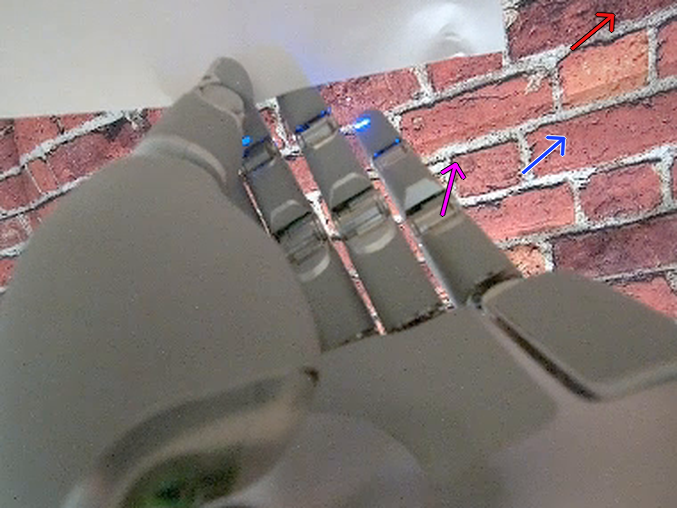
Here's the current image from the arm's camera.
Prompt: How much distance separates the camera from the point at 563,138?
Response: 50cm

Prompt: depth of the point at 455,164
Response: 53cm

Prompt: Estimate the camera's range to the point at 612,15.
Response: 45cm

